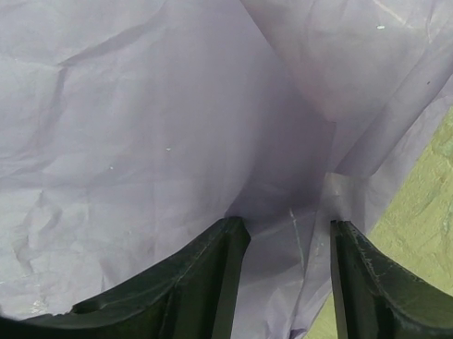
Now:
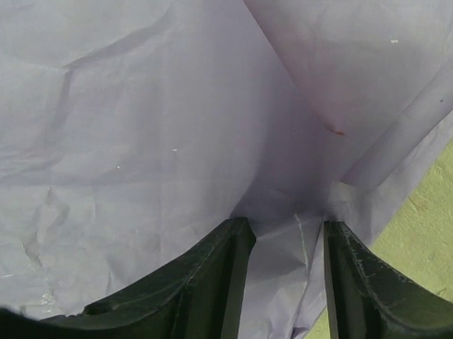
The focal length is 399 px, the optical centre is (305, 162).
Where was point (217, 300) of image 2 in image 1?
on the gripper
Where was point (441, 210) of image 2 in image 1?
hidden
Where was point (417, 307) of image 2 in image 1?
on the gripper
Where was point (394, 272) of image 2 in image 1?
on the gripper
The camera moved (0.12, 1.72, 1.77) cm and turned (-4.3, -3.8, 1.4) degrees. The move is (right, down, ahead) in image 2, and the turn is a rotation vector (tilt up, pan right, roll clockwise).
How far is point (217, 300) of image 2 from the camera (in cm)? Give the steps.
Same point in image 1: it moves with the camera, so can't triangulate
Depth by eye ~ 10.0 cm
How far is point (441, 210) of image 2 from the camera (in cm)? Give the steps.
Same point in image 1: hidden, so can't triangulate
Depth by eye ~ 15.5 cm
